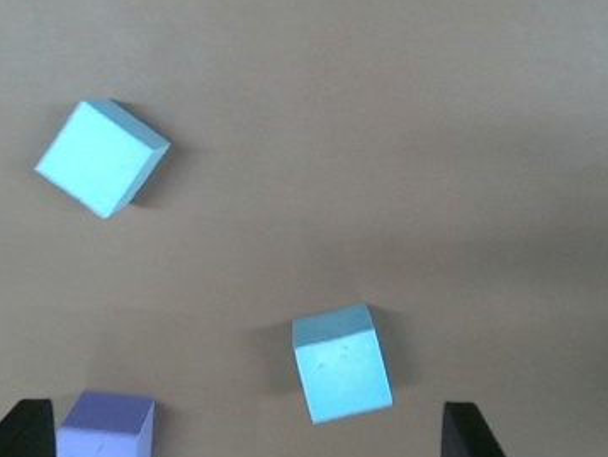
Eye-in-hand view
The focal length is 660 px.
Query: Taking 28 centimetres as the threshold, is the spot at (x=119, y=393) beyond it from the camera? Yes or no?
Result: yes
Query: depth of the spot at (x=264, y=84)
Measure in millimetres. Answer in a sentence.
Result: The spot at (x=264, y=84) has a depth from the camera of 496 millimetres.
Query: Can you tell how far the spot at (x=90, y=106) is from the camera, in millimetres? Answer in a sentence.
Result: The spot at (x=90, y=106) has a depth from the camera of 440 millimetres.
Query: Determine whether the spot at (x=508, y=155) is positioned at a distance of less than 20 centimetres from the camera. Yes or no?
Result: no
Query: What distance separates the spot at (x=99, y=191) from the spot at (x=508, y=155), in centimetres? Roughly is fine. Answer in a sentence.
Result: The actual distance between the spot at (x=99, y=191) and the spot at (x=508, y=155) is close to 31 centimetres.
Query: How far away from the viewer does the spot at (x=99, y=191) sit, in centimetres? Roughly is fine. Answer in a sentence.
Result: Looking through the camera, the spot at (x=99, y=191) is about 45 centimetres away.
